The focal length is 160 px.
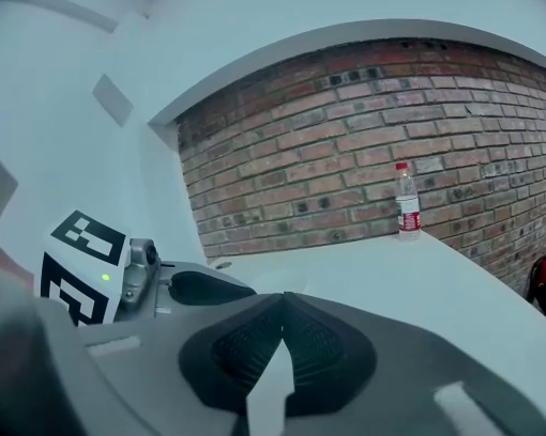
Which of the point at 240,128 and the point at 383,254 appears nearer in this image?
the point at 383,254

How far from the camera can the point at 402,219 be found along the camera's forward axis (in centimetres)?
37.4

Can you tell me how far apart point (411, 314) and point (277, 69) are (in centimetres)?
79.3

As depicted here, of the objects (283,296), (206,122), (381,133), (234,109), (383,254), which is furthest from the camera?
(206,122)

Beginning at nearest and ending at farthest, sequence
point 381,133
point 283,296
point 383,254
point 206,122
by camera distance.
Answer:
point 283,296, point 383,254, point 381,133, point 206,122

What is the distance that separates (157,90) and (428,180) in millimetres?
1072

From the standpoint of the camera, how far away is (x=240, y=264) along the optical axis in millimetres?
584

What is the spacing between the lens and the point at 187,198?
28.64 inches

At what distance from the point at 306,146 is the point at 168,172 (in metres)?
0.603

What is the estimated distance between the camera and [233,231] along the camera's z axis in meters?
0.669

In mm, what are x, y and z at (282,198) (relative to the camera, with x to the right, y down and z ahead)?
(32, -71, 573)

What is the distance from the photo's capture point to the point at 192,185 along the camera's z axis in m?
0.706

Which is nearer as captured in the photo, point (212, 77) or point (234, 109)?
point (212, 77)

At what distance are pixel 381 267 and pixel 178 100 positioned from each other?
2.823ft

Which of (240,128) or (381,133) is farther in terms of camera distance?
(240,128)

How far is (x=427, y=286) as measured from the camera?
0.201 m

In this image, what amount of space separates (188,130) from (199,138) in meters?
0.087

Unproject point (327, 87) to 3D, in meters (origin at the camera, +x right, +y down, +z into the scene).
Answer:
(0.178, -0.449, 0.444)

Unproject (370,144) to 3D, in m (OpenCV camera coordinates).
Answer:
(0.309, -0.235, 0.437)

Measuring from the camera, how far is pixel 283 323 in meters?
0.098

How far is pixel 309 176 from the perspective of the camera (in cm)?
52.6

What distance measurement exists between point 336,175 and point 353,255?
0.851 ft

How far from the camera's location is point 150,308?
3.93 inches
